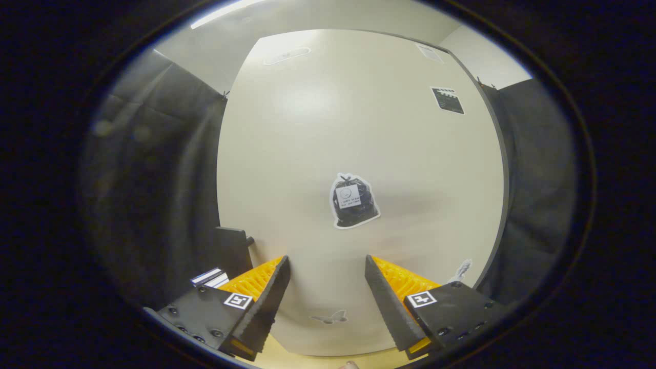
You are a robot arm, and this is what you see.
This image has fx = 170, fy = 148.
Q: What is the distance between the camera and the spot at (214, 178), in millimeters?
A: Approx. 727 mm.
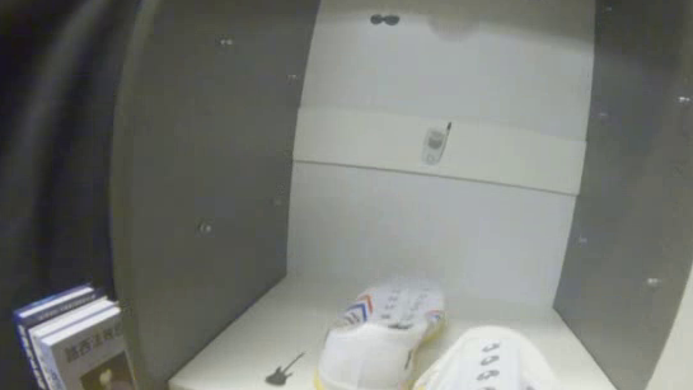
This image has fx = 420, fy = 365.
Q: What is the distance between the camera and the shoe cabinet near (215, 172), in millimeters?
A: Approx. 325 mm.
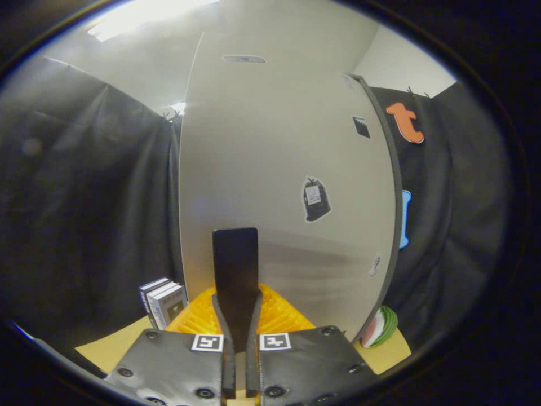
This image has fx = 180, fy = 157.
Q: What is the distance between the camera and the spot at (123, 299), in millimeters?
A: Approx. 514 mm.
